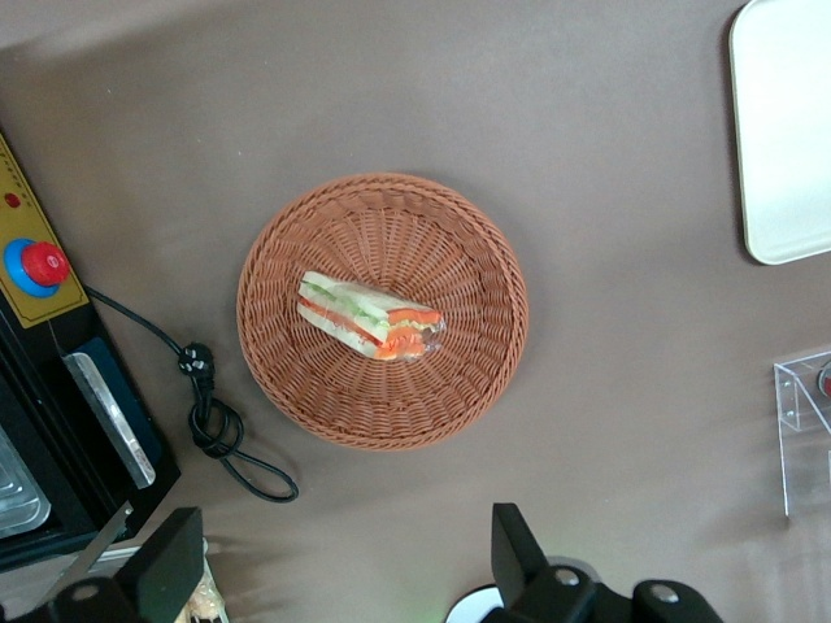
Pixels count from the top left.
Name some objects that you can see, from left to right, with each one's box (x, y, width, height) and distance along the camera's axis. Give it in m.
- black toaster oven: [0, 136, 179, 435]; 0.467 m
- brown wicker basket: [238, 173, 290, 277]; 0.526 m
- wrapped sandwich: [297, 271, 148, 90]; 0.437 m
- white tray: [731, 0, 100, 265]; 0.489 m
- clear acrylic stand: [774, 352, 57, 165]; 0.611 m

